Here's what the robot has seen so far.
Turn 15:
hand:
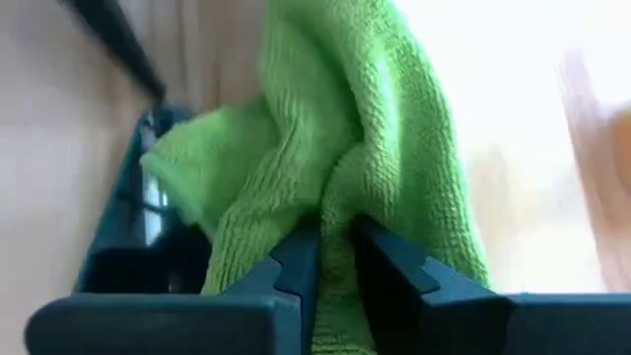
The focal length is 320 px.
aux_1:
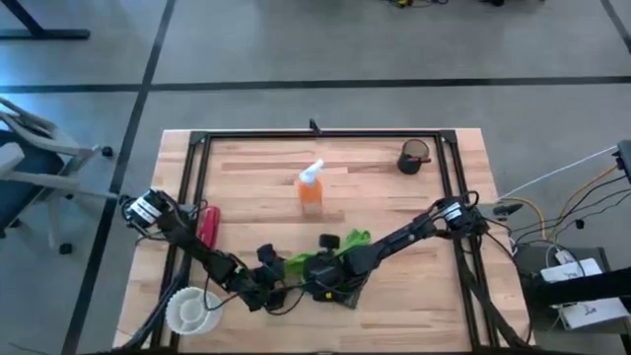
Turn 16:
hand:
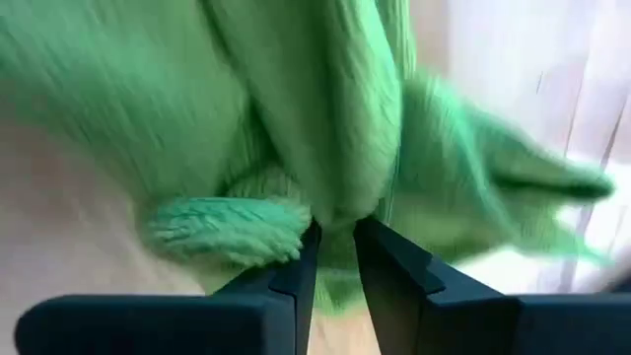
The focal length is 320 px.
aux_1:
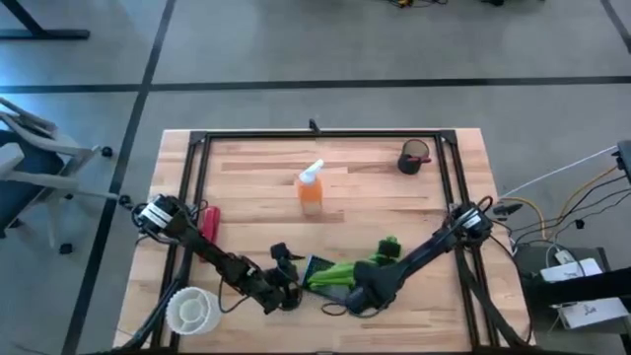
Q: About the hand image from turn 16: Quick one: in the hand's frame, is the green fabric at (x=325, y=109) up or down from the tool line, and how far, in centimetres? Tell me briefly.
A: Nudge it 4.1cm up.
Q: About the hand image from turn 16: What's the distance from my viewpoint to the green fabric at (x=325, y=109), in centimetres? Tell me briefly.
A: Estimated at 9.4cm.
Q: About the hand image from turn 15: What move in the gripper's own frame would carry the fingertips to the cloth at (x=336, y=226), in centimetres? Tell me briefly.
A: It's 0.4cm left, 0.7cm up and 1.0cm back.
